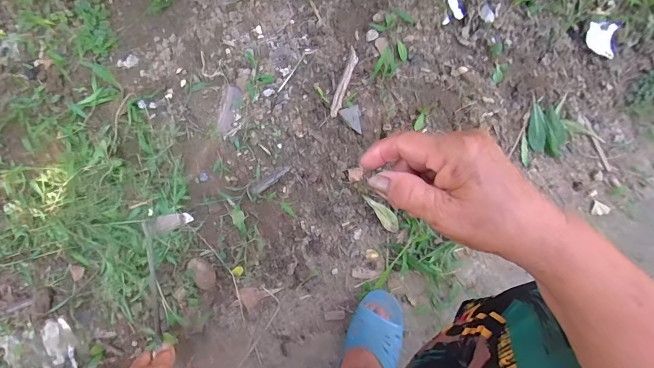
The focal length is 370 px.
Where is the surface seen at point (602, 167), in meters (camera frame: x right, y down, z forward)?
(0.603, -0.036, 0.860)

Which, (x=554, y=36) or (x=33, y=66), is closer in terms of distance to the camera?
(x=33, y=66)

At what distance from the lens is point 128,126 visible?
664 mm

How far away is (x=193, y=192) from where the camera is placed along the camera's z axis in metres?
0.631

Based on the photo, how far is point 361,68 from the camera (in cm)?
69.8

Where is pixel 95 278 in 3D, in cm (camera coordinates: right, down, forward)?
(-37.6, 15.3, 57.2)

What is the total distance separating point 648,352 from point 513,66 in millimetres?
692

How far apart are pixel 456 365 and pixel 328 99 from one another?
18.15 inches

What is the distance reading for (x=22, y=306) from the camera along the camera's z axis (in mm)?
535

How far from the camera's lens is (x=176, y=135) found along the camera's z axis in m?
0.652

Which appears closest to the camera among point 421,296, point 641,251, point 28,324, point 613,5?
point 28,324

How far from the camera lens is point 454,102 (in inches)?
30.16

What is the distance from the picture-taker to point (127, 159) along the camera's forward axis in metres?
0.638

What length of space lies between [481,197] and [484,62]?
64.6cm

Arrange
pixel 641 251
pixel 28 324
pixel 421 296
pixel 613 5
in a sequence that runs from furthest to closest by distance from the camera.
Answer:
pixel 613 5, pixel 641 251, pixel 421 296, pixel 28 324

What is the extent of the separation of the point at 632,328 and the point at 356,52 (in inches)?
22.11

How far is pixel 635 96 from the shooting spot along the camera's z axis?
3.061 ft

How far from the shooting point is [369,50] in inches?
27.45

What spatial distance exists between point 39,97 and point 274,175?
1.615ft

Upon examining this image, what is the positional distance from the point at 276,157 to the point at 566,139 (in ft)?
2.145

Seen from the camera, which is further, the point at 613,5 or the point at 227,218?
the point at 613,5

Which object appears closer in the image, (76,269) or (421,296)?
(76,269)

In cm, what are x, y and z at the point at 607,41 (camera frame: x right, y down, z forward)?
(62.0, -31.6, 87.5)
